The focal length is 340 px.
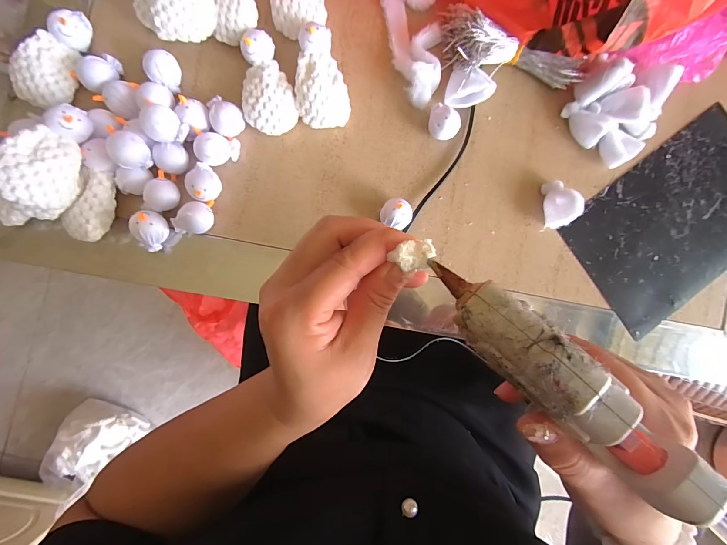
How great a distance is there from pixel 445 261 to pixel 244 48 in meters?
0.234

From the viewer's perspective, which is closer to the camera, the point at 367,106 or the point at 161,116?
the point at 161,116

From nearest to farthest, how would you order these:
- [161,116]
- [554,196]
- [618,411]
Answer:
1. [618,411]
2. [161,116]
3. [554,196]

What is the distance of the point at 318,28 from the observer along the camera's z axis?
0.267 m

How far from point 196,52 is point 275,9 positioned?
0.075 metres

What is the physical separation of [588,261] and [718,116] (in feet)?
0.599

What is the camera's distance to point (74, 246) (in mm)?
289

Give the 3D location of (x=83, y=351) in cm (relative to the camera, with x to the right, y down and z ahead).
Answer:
(-75.9, 21.6, 95.3)

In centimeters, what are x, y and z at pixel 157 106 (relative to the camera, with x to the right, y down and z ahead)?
(-14.9, -12.0, 25.4)

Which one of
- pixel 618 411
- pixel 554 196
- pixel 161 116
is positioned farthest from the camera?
pixel 554 196

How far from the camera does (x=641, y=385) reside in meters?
0.152

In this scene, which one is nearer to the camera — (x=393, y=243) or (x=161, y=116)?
(x=393, y=243)

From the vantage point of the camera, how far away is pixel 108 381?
0.969 meters

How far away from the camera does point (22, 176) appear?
225 millimetres

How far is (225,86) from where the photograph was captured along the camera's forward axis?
0.298m

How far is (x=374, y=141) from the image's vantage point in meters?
0.299

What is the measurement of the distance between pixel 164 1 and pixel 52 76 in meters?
0.106

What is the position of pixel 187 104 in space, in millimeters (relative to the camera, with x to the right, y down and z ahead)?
(-134, -128, 267)

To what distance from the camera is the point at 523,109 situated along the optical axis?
305 millimetres

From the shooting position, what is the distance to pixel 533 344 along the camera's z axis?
5.16 inches

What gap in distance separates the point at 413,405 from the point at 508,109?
29.9 cm

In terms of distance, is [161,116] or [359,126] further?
[359,126]

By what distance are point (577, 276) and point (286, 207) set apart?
26.4cm
